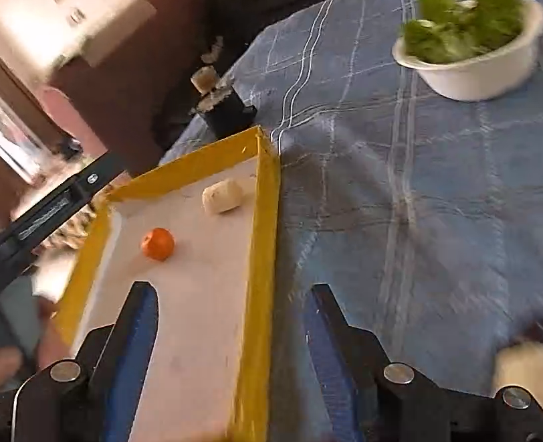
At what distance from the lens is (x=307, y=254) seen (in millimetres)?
324

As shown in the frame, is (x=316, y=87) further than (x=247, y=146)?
Yes

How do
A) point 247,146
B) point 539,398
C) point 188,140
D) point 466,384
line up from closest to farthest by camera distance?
1. point 539,398
2. point 466,384
3. point 247,146
4. point 188,140

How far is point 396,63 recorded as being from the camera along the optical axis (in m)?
0.441

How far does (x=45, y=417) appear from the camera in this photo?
6.0 cm

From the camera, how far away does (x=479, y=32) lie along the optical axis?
1.009 ft

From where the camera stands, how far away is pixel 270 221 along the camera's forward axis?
34.5 centimetres

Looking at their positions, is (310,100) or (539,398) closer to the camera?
(539,398)

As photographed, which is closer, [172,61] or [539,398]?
[539,398]

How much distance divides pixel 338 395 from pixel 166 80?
1638 mm

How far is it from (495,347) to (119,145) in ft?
4.688

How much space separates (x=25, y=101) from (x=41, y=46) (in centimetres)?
57.4

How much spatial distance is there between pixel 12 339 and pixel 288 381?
176 mm

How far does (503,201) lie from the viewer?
0.254 metres

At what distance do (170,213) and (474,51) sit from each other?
0.363 m

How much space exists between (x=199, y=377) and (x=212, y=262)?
11.5 centimetres

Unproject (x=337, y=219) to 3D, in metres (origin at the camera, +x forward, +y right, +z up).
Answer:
(0.334, 0.054, 0.001)

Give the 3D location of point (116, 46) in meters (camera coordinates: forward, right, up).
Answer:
(1.354, -0.570, 0.646)

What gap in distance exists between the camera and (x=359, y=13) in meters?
0.575

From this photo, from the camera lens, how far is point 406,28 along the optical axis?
12.80 inches

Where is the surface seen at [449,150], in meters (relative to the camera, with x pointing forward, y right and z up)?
(0.311, 0.147, 0.055)

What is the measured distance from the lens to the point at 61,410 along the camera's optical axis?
0.064 meters

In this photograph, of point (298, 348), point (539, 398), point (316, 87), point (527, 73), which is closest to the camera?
point (539, 398)
